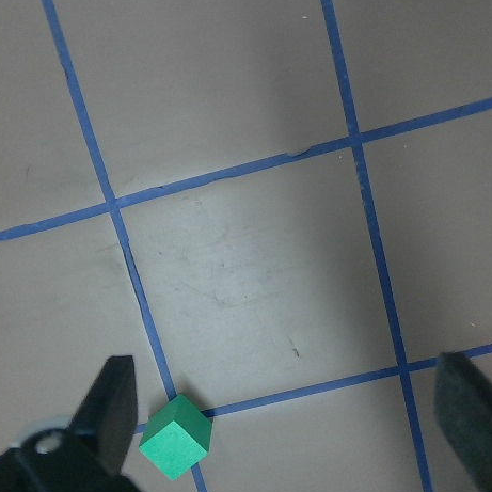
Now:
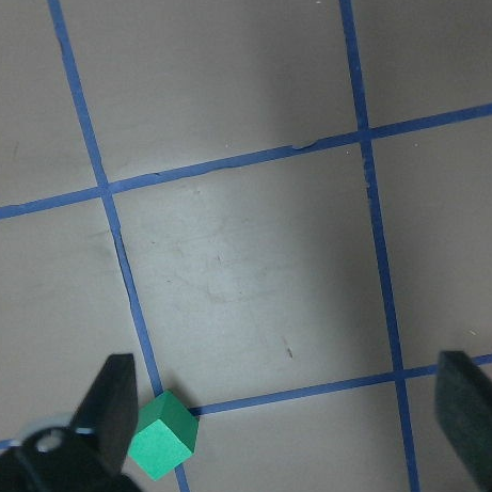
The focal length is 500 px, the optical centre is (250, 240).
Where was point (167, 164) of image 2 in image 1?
[169, 178]
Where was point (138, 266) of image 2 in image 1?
[147, 276]
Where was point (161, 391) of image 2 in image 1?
[175, 395]
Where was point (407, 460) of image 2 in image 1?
[417, 452]
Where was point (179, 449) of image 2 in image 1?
[195, 450]
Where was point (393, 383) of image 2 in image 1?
[397, 377]
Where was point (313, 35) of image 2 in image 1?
[301, 49]
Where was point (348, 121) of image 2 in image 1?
[339, 127]
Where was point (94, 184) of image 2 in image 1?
[102, 200]
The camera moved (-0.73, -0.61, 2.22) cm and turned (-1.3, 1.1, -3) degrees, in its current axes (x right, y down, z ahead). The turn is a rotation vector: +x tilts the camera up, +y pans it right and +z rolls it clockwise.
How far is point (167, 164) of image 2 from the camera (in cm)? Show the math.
Match in image 1: (169, 178)
Lens distortion: small
Corrected for the turn = (169, 178) rotated by (1.3, -1.1, 3) degrees = (163, 162)
Parallax in x = 163 - 167 = -4 px, too small to triangulate
Estimated depth: about 45.2 cm
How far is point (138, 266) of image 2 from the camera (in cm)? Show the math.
Match in image 1: (147, 276)
Lens distortion: small
Corrected for the turn = (147, 276) rotated by (1.3, -1.1, 3) degrees = (136, 259)
Parallax in y = 259 - 266 = -7 px, too small to triangulate
Estimated depth: about 47.5 cm
